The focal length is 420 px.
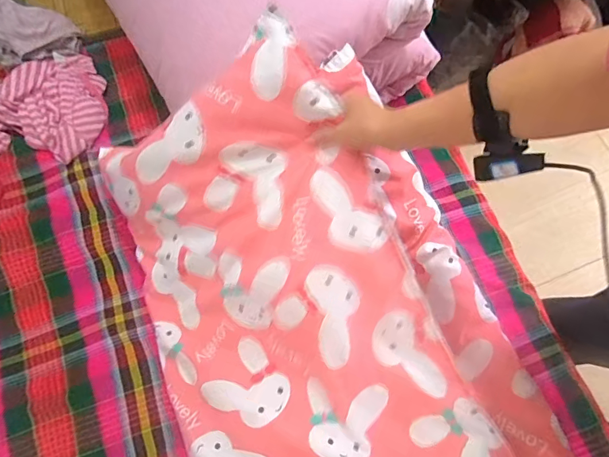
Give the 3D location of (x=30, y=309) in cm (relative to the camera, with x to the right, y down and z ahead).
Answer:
(-49.2, 14.5, 77.9)

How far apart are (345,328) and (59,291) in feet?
1.789

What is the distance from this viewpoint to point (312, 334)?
0.576 m

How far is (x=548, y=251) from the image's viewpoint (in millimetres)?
1250

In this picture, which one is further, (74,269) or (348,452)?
(74,269)

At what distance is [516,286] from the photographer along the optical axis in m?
0.726

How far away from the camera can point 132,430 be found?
2.299ft

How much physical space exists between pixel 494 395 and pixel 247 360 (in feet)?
1.208

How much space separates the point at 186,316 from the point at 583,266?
3.807 feet

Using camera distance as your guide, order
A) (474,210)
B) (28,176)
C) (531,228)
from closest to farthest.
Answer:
(474,210)
(28,176)
(531,228)

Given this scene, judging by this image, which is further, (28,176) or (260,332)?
(28,176)

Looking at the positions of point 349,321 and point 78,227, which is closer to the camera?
point 349,321

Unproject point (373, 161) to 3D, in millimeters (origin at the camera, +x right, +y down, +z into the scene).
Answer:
(105, -102, 626)

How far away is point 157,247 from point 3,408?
38.2cm

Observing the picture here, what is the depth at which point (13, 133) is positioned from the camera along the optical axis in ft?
2.844

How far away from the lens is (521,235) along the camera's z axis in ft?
4.202

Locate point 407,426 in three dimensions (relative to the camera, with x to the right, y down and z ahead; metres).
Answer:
(0.143, 0.274, 0.572)

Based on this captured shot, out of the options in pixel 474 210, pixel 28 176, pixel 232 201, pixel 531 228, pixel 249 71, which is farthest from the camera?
pixel 531 228

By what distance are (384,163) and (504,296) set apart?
1.060 feet

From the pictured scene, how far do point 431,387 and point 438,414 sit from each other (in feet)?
0.129

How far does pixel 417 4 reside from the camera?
57.3cm

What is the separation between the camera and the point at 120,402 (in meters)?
0.720

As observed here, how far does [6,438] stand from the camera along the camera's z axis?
0.717 m
